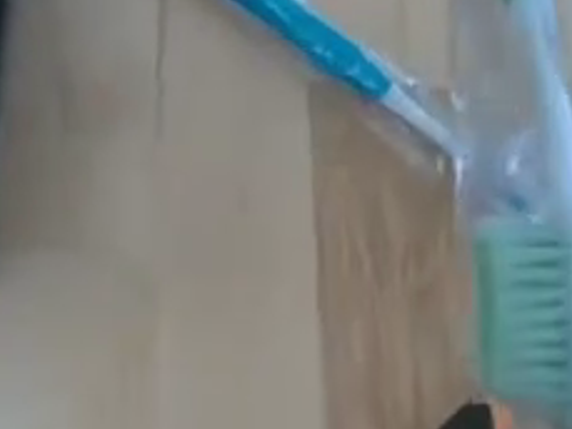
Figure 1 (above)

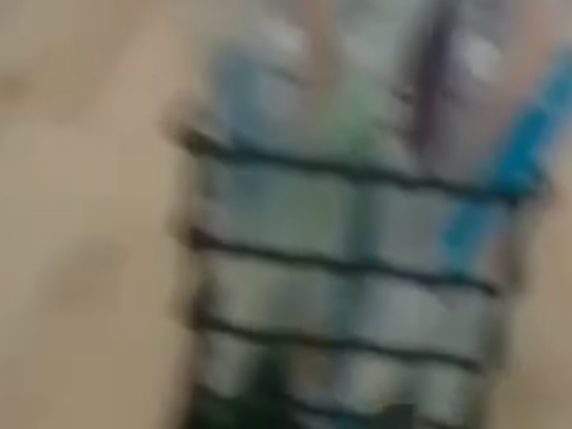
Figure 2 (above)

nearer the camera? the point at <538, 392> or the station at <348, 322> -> The station at <348, 322>
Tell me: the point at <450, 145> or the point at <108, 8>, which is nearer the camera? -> The point at <450, 145>
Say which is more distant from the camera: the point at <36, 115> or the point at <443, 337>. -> The point at <36, 115>
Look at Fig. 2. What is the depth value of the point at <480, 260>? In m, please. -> 0.164 m
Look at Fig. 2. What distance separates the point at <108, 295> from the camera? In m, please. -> 0.281 m
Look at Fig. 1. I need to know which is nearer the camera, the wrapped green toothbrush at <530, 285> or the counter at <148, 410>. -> The wrapped green toothbrush
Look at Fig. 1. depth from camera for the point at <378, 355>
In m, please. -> 0.228 m
